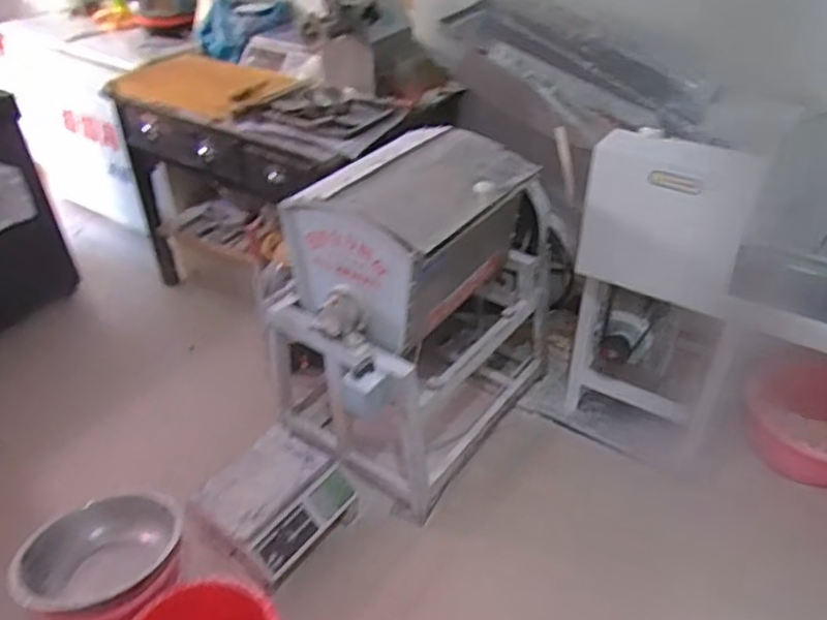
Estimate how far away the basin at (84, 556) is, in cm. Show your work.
Opposite edges: (7, 570), (176, 569)
True size ≈ 35.8 cm
Size in pixels = √((176 - 7)² + (570 - 569)²) = 169 px
Focal length ≈ 660 px
Depth = focal length · true size / size in pixels = 660 · 35.8 / 169 = 139.8 cm
